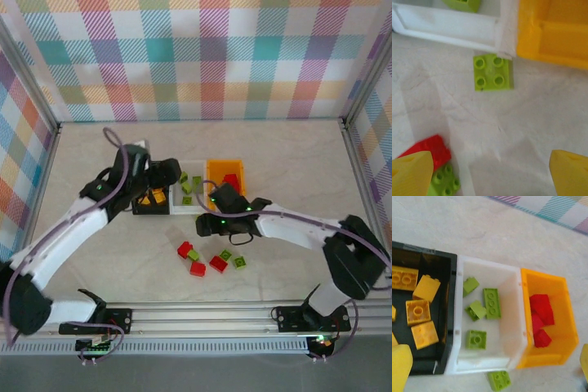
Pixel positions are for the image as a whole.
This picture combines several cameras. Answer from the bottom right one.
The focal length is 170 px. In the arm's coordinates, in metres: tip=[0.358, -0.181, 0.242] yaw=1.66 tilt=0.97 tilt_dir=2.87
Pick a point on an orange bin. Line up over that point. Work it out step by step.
Orange bin: at (565, 315)
Going straight down, the gripper lands at: (438, 360)
Offset right in the picture: about 0.240 m
Offset up in the picture: about 0.088 m
Picture right, in the arm's axes = (cos(yaw), sin(yaw)) = (cos(1.66), sin(1.66)) = (-0.089, 0.996)
Picture up, in the arm's axes = (-sin(yaw), cos(yaw)) = (-0.996, -0.089)
Move = offset right * picture right + offset up * picture up = 0.240 * (-0.089, 0.996) + 0.088 * (-0.996, -0.089) = (-0.109, 0.231) m
Goal = tip + move = (0.358, -0.181) + (-0.109, 0.231) = (0.249, 0.050) m
Length of the move = sqrt((-0.109)^2 + 0.231^2) = 0.255 m
Lined up to begin with (within 0.02 m)? 0.255 >= 0.02, so no
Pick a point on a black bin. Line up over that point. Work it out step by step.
Black bin: at (451, 297)
Going straight down, the gripper lands at: (438, 360)
Offset right in the picture: about 0.003 m
Offset up in the picture: about 0.084 m
Picture right, in the arm's axes = (cos(yaw), sin(yaw)) = (cos(1.66), sin(1.66)) = (-0.089, 0.996)
Picture up, in the arm's axes = (-sin(yaw), cos(yaw)) = (-0.996, -0.089)
Move = offset right * picture right + offset up * picture up = 0.003 * (-0.089, 0.996) + 0.084 * (-0.996, -0.089) = (-0.084, -0.004) m
Goal = tip + move = (0.358, -0.181) + (-0.084, -0.004) = (0.274, -0.185) m
Length of the move = sqrt((-0.084)^2 + (-0.004)^2) = 0.084 m
Lined up to begin with (within 0.02 m)? 0.084 >= 0.02, so no
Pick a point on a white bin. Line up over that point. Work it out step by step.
White bin: at (516, 328)
Going straight down, the gripper lands at: (438, 360)
Offset right in the picture: about 0.121 m
Offset up in the picture: about 0.053 m
Picture right, in the arm's axes = (cos(yaw), sin(yaw)) = (cos(1.66), sin(1.66)) = (-0.089, 0.996)
Picture up, in the arm's axes = (-sin(yaw), cos(yaw)) = (-0.996, -0.089)
Move = offset right * picture right + offset up * picture up = 0.121 * (-0.089, 0.996) + 0.053 * (-0.996, -0.089) = (-0.064, 0.116) m
Goal = tip + move = (0.358, -0.181) + (-0.064, 0.116) = (0.294, -0.065) m
Length of the move = sqrt((-0.064)^2 + 0.116^2) = 0.132 m
Lined up to begin with (within 0.02 m)? 0.132 >= 0.02, so no
